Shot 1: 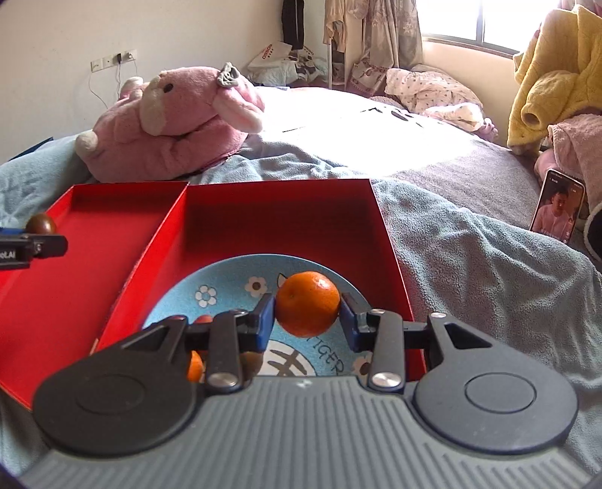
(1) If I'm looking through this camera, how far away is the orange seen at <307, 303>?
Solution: 0.129 m
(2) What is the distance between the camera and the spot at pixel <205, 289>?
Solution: 0.258 m
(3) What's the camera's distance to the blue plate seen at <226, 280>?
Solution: 0.267 m
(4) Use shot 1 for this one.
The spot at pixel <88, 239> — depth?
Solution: 0.286 m
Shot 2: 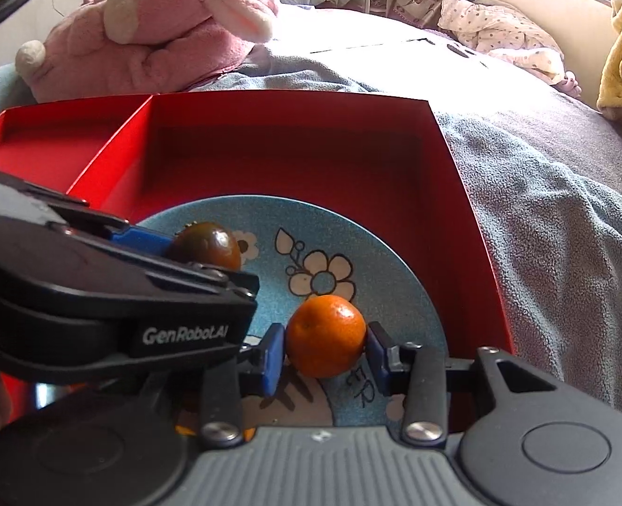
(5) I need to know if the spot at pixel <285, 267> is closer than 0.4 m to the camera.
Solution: yes
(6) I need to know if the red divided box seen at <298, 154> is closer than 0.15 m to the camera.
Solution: no
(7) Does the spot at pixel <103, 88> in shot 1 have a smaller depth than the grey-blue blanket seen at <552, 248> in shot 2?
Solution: no
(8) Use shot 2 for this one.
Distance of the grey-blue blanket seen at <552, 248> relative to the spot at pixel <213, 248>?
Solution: 0.211 m
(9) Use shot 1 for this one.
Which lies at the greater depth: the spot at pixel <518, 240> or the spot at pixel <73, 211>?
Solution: the spot at pixel <73, 211>
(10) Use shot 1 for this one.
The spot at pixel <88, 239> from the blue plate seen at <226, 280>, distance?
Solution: 0.210 m
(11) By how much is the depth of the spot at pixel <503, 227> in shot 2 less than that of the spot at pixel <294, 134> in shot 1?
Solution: 0.539 m
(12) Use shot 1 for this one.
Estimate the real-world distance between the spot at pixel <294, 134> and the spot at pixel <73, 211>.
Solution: 0.593 m
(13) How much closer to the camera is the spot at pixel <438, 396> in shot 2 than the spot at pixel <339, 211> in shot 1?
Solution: 0.270 m
